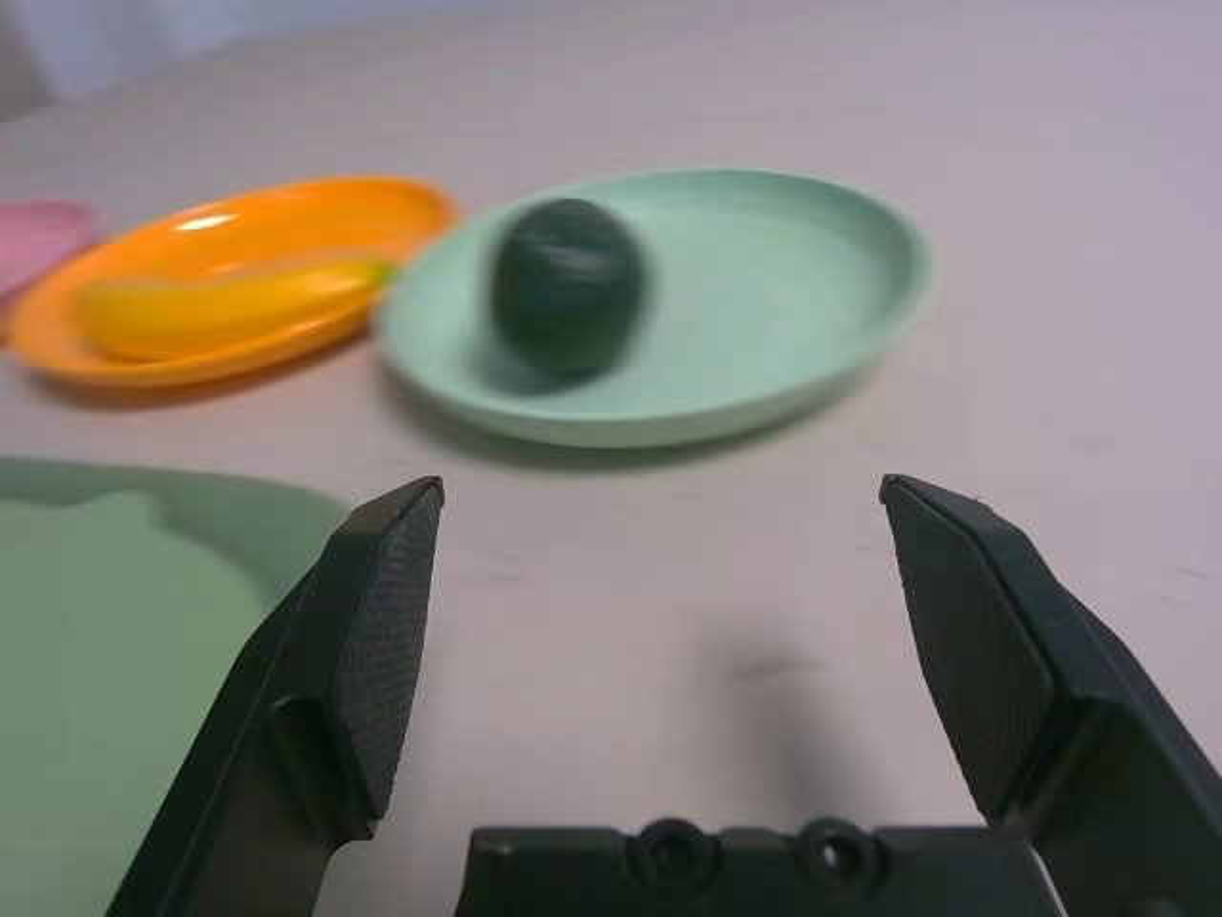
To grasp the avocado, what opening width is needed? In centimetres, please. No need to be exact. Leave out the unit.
5
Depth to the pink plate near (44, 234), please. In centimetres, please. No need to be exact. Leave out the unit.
41
